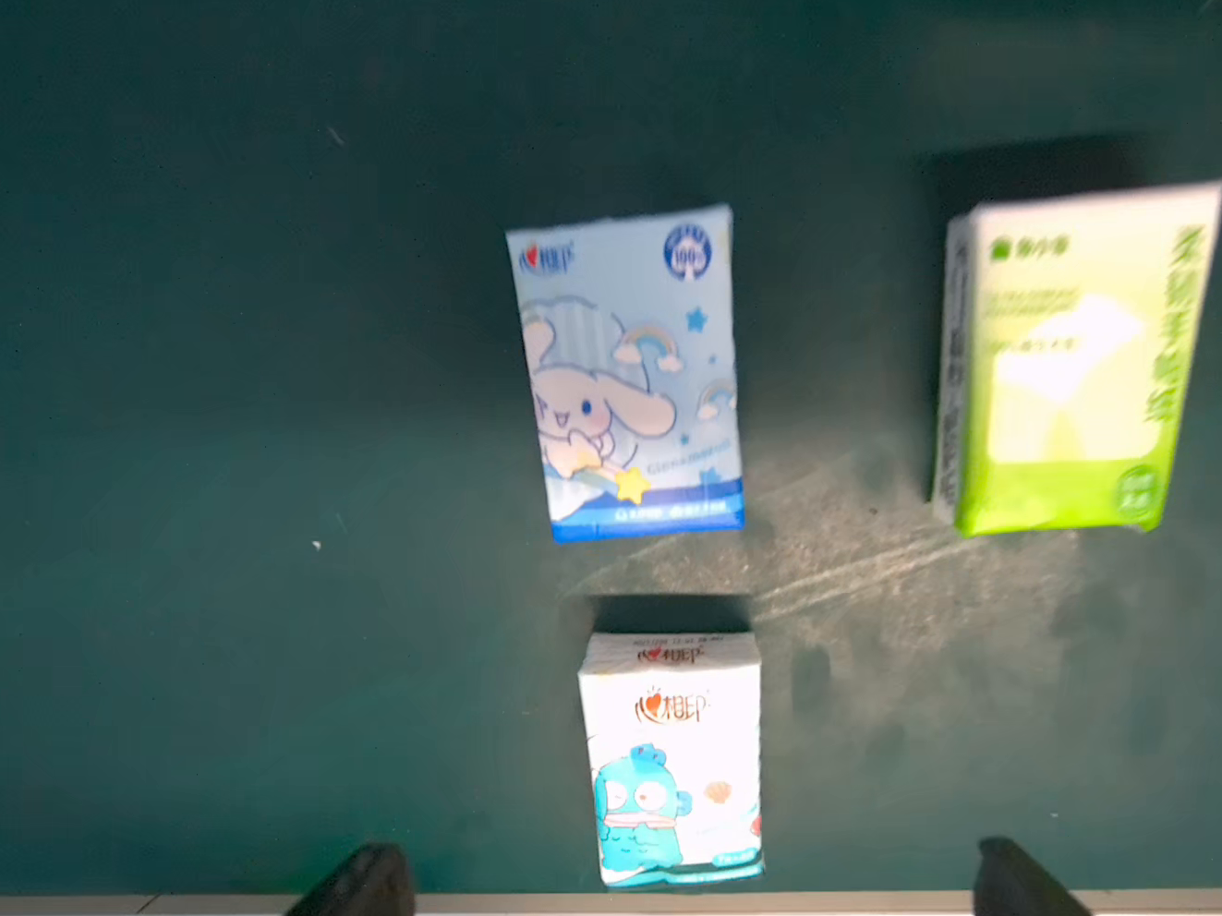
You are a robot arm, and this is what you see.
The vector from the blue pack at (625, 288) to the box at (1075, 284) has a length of four inches.
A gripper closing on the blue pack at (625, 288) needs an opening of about two inches.
